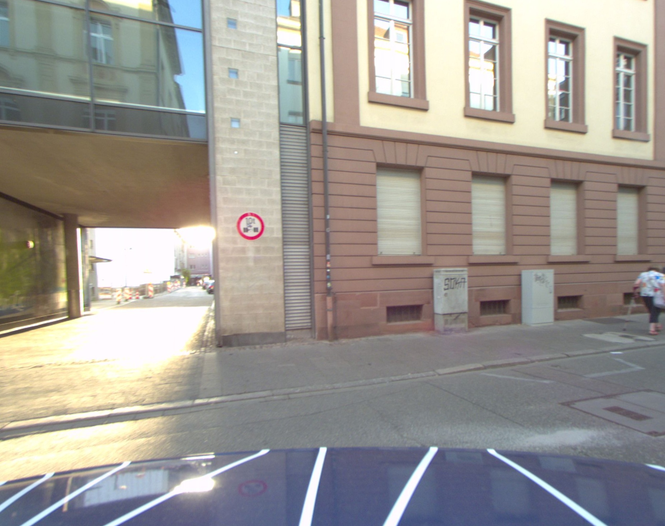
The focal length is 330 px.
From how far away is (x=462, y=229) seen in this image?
8331 mm

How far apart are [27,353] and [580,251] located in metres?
14.6

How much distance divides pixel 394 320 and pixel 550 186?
5898 millimetres

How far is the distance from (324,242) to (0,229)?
10360 mm

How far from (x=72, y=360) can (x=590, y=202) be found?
13.7m

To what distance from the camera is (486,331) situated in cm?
835

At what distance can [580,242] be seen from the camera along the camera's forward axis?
9.91 m

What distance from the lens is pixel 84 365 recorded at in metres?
5.85

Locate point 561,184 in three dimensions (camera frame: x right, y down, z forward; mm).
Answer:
(6569, -2206, 9742)

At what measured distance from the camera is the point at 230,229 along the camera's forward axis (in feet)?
21.7

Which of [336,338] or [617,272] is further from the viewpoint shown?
[617,272]

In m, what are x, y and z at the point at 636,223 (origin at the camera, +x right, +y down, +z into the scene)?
(9.65, -1.22, 10.77)

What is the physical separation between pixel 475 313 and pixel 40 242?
1504 centimetres

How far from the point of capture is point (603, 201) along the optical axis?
999 centimetres

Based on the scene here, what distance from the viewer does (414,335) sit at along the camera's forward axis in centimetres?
771

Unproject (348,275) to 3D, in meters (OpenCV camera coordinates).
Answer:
(0.36, 0.30, 7.29)

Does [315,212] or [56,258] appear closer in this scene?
[315,212]

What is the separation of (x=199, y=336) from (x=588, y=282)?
1117 cm

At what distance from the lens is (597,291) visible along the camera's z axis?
31.8 feet

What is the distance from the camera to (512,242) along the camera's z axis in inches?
352

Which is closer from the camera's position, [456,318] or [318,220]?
[318,220]

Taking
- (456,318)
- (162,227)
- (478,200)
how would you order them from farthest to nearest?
(162,227) → (478,200) → (456,318)

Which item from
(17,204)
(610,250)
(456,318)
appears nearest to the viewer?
(456,318)
